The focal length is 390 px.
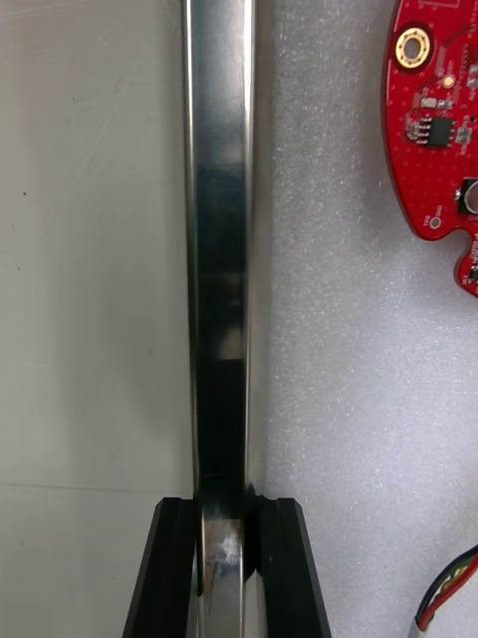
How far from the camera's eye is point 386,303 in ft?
0.328

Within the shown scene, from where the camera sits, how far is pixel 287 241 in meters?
0.097

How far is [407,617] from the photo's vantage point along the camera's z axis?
133 mm

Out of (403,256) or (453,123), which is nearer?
(453,123)

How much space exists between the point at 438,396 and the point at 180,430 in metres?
0.073

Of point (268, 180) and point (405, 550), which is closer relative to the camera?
point (268, 180)

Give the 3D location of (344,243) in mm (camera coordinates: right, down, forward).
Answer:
(28, -18, 96)

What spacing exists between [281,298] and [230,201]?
0.115 ft

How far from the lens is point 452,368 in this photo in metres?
0.104

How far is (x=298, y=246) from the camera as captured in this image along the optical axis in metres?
0.097

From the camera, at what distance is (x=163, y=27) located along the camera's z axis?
0.085 metres

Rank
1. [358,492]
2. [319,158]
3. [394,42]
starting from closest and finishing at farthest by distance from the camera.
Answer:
[394,42] → [319,158] → [358,492]

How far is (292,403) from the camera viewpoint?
0.110m

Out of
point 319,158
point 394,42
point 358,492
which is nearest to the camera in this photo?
point 394,42

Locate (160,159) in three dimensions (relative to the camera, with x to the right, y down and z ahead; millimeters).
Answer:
(-17, -38, 93)

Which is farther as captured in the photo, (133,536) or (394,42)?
(133,536)

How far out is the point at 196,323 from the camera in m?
0.080

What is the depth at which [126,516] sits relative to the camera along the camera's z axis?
12.8cm

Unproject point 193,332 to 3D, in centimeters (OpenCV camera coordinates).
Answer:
(-0.8, 0.3, 8.0)

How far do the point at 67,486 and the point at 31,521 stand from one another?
0.021 metres

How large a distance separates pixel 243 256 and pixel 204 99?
0.028 meters

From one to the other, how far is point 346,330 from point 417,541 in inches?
2.86
